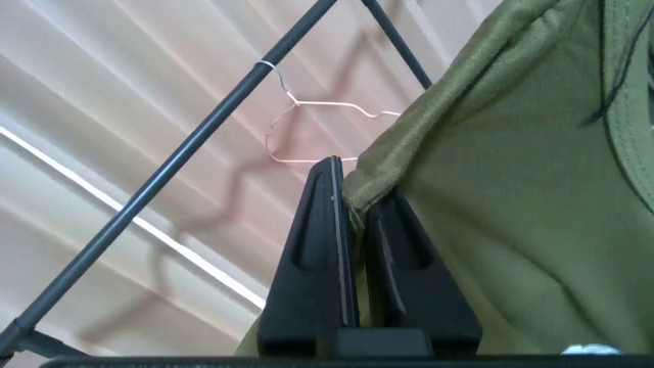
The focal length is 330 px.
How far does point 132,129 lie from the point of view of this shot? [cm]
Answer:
62.8 cm
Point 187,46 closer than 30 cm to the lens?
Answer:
No
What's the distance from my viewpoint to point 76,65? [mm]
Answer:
567 mm
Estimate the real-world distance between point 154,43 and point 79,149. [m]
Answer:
0.235 m
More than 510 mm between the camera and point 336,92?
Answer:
Yes
